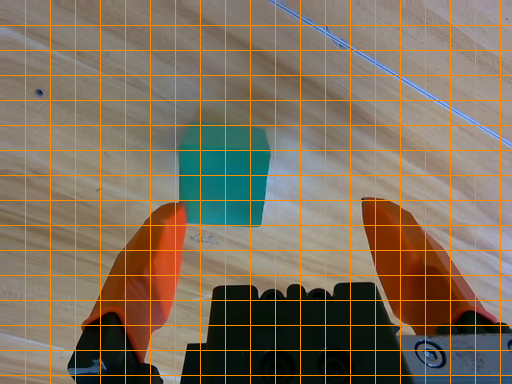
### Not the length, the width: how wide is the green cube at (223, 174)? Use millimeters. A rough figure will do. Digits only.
41

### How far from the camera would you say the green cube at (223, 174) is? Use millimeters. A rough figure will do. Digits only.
146

